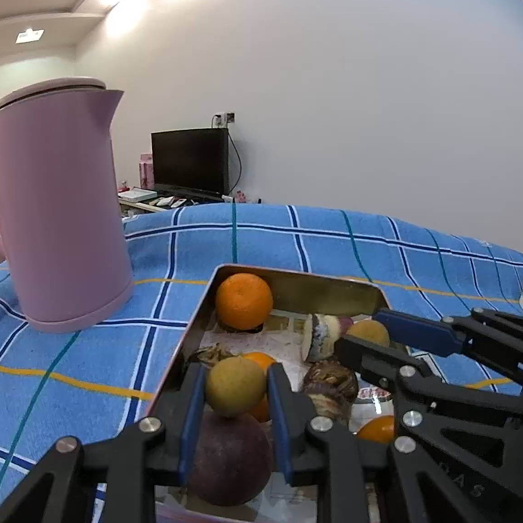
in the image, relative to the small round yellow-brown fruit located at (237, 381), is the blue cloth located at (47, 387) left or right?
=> Left
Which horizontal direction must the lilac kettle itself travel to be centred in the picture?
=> Right
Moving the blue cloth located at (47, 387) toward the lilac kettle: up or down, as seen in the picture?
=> Up
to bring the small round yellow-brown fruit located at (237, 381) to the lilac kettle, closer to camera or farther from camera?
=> Farther
